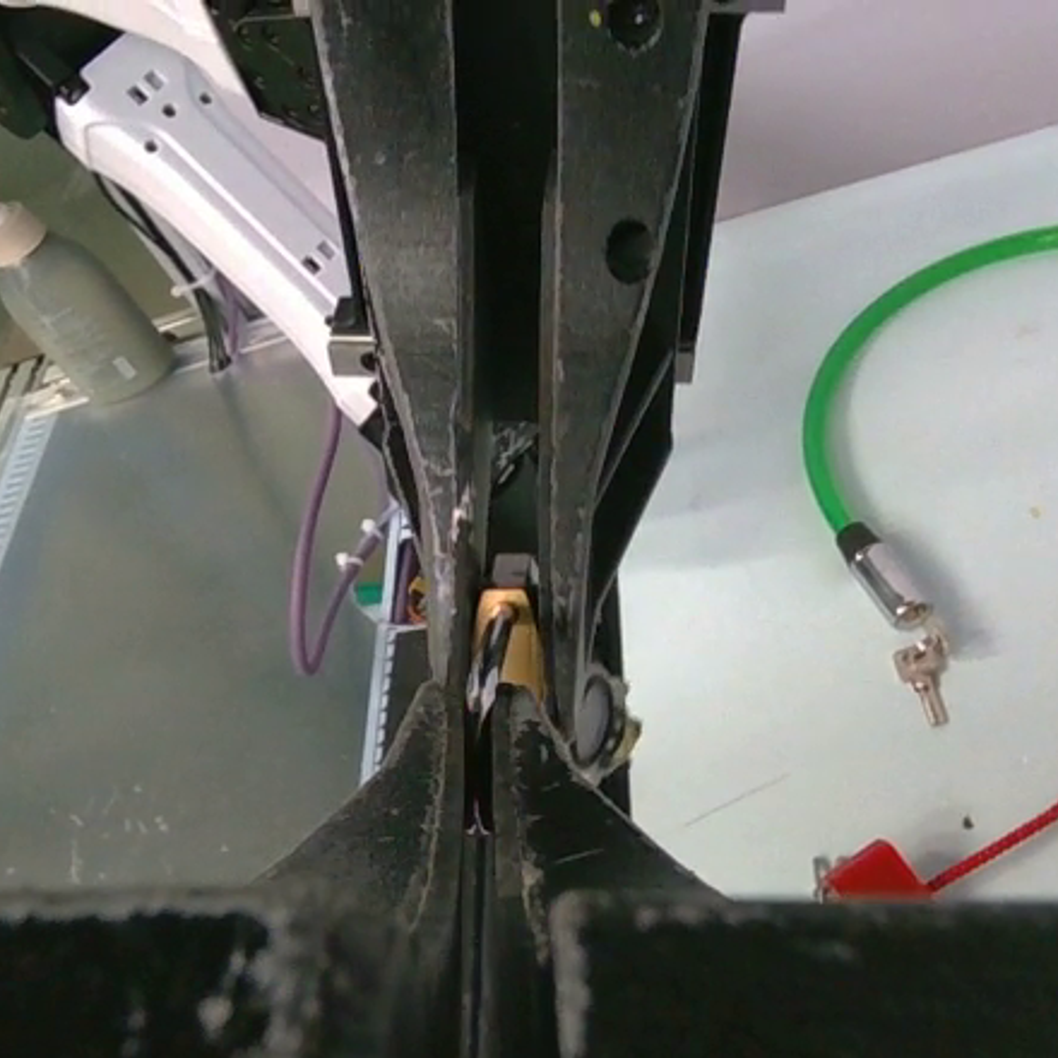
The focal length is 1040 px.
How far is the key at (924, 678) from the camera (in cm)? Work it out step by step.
Physical size ≈ 3.8 cm
Opposite edges: (916, 643), (936, 725)
Apparent size = sqrt((936 - 916)^2 + (725 - 643)^2) = 84 px
Distance = focal length * physical size / apparent size = 1040 * 3.8 / 84 = 47.0 cm
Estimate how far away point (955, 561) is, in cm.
50.1
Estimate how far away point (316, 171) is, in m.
0.501
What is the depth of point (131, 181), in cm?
47.1
